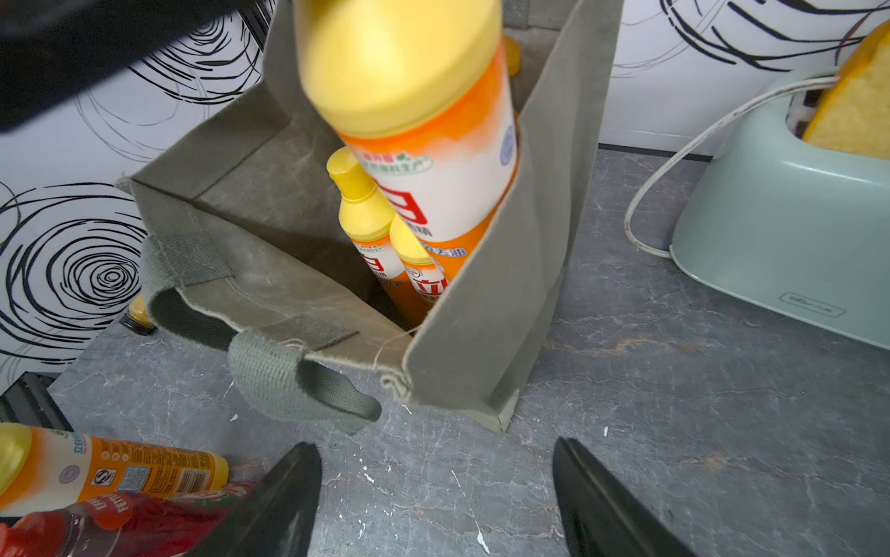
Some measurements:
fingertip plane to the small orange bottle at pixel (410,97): 2.6cm
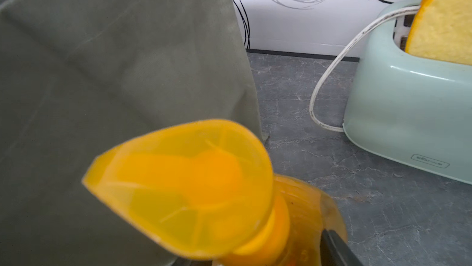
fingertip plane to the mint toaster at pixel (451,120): 12.4cm
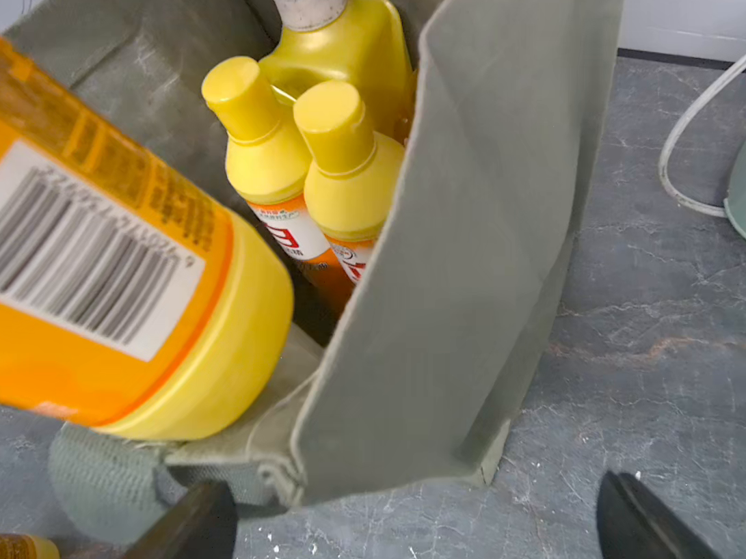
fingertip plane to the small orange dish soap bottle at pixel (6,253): 0.5cm
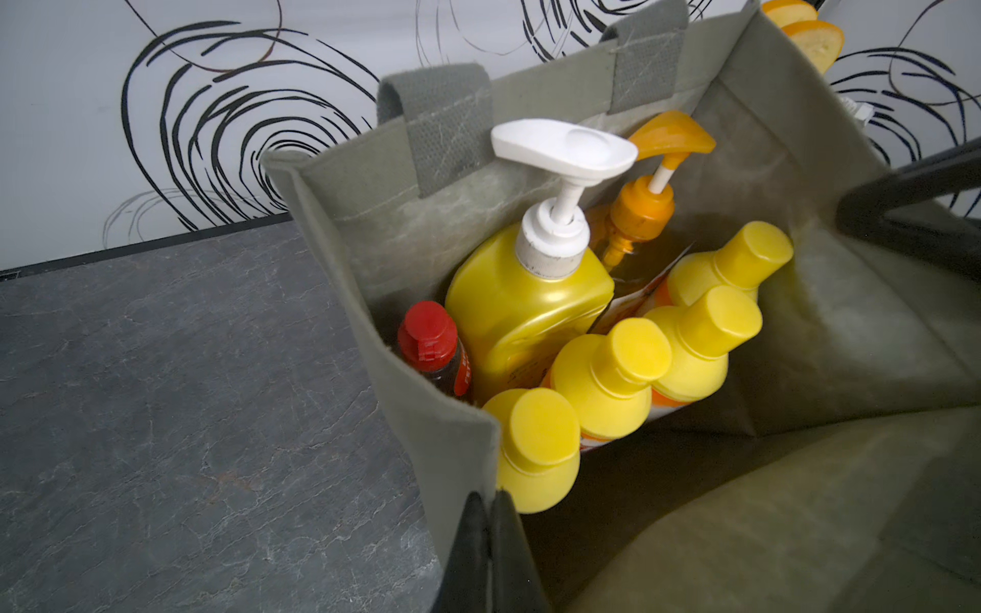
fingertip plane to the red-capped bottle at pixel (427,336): 7.7cm
